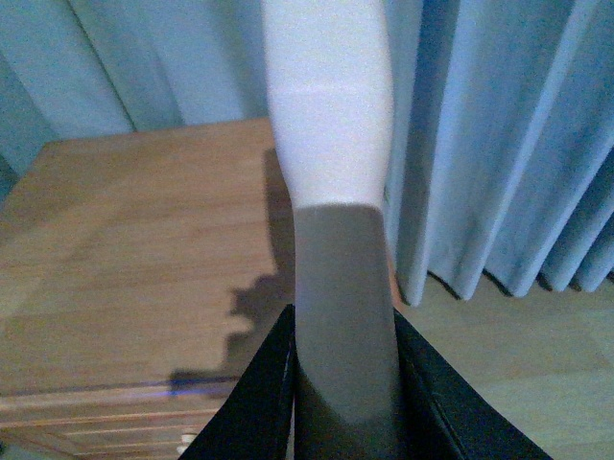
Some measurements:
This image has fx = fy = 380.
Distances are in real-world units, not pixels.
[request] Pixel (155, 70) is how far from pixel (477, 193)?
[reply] 587 mm
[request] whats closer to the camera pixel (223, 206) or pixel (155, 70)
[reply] Pixel (223, 206)
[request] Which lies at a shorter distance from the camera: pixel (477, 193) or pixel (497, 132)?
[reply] Pixel (497, 132)
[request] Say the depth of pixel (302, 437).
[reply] 78 mm
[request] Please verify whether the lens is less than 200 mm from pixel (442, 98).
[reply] No
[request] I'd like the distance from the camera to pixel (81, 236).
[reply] 451 mm
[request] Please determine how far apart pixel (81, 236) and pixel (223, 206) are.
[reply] 170 mm
